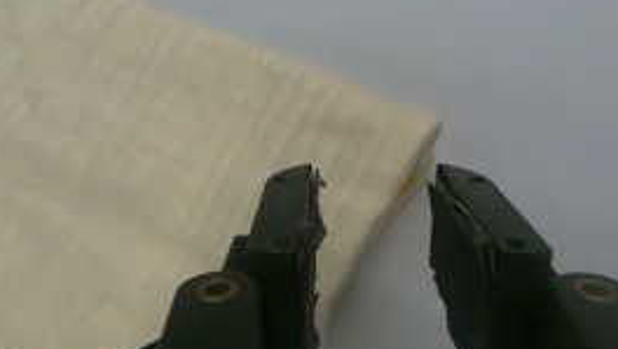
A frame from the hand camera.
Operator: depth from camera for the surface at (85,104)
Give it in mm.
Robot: approx. 194 millimetres
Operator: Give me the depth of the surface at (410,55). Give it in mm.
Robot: approx. 188 millimetres
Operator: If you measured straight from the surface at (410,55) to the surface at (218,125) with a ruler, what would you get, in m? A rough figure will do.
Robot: approx. 0.08 metres
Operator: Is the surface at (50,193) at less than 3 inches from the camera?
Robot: no
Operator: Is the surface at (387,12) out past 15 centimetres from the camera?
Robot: yes
